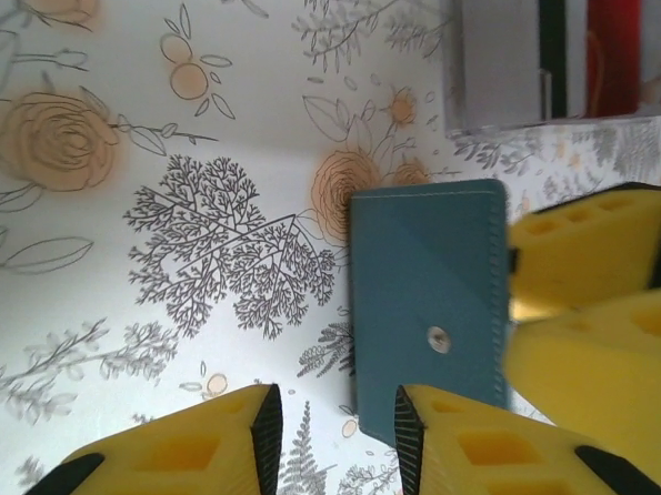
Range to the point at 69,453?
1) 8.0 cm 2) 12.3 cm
2
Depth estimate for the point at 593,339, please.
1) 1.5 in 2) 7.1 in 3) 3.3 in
3
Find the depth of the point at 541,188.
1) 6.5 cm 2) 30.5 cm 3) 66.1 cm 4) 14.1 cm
2
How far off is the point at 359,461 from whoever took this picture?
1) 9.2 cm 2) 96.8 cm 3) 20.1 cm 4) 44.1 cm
3
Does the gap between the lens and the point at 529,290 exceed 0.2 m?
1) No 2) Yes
1
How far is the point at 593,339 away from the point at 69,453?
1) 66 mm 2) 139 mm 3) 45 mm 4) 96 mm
2
